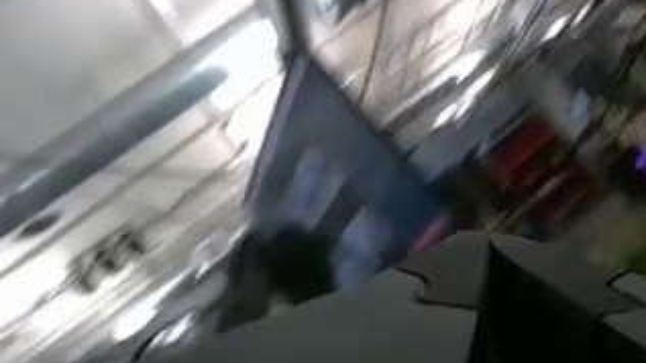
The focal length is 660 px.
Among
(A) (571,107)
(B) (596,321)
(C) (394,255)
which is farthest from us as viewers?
(A) (571,107)

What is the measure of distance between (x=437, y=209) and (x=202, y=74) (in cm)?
326.8

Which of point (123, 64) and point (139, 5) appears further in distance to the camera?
point (123, 64)

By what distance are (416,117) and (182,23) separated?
7.094ft

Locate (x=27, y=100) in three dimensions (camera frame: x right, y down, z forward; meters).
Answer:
(-1.551, -0.436, 3.775)

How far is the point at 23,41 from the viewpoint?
11.204ft

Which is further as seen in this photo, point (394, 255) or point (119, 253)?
point (119, 253)

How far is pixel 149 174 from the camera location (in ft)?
15.758

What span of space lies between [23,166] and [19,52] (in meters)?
0.903

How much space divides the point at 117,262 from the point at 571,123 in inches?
143.48

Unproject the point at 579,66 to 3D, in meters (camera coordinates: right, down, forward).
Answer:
(2.072, -0.929, 5.071)

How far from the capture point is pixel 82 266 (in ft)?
17.094

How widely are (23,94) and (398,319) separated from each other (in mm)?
4009

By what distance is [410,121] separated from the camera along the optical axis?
5.396 meters

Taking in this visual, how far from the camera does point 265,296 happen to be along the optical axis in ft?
2.423

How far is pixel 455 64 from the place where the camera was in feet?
17.553

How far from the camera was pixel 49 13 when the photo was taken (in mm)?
3356

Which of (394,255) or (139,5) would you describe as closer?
(394,255)

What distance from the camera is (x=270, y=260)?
0.815 metres

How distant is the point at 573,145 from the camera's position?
501.1cm

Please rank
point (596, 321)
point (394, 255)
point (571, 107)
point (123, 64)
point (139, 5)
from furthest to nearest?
1. point (571, 107)
2. point (123, 64)
3. point (139, 5)
4. point (394, 255)
5. point (596, 321)

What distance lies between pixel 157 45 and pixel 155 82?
0.242 meters

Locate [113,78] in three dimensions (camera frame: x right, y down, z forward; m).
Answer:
(-1.193, -0.602, 4.025)
